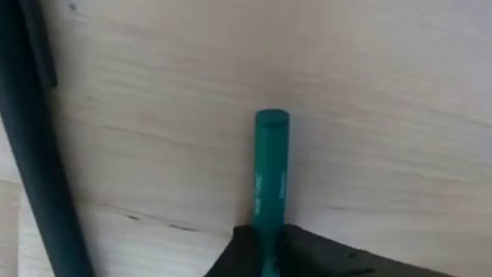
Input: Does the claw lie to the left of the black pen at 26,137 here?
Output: no
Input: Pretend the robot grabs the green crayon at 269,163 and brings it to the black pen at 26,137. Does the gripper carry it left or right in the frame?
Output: left
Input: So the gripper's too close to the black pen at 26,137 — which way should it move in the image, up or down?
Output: down
